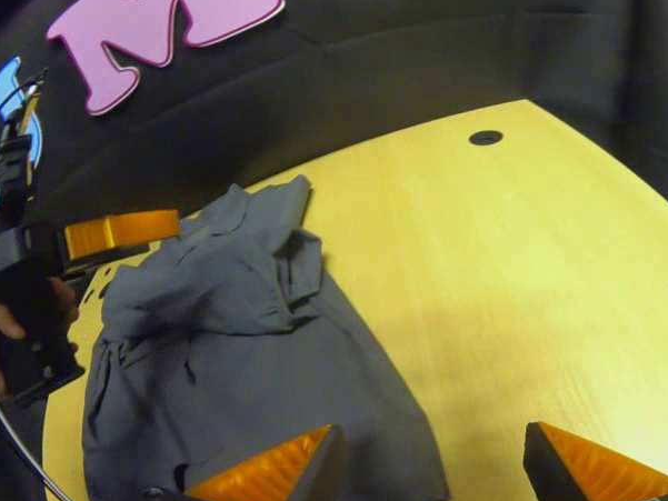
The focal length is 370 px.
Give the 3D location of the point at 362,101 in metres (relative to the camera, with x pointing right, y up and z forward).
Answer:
(0.036, 0.298, 0.582)

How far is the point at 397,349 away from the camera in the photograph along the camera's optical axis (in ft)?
0.999

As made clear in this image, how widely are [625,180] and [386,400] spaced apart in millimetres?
401

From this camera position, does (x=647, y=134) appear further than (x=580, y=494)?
Yes

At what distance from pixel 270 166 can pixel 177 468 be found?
584 millimetres

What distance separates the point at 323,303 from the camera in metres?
0.370

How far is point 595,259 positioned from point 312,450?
0.309 meters

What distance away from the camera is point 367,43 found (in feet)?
1.585

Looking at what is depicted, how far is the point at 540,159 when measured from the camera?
425 millimetres

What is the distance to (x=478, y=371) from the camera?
25.1 cm

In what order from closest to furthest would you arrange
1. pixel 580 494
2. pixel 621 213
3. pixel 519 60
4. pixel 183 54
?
1. pixel 580 494
2. pixel 621 213
3. pixel 183 54
4. pixel 519 60

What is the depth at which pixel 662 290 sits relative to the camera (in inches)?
8.28

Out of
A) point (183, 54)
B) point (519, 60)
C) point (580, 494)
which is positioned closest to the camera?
point (580, 494)

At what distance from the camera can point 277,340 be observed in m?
0.365

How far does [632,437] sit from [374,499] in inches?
7.70

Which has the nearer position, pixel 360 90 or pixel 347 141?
pixel 360 90

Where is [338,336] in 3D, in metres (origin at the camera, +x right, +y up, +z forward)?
(0.002, -0.092, 0.335)

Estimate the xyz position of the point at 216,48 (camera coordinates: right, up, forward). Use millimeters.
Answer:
(-203, 346, 443)

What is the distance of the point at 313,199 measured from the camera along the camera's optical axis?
0.581m

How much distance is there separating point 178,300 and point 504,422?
0.437m

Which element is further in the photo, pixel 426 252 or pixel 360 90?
pixel 360 90

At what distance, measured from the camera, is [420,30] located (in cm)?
46.6

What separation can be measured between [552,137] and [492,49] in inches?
8.72
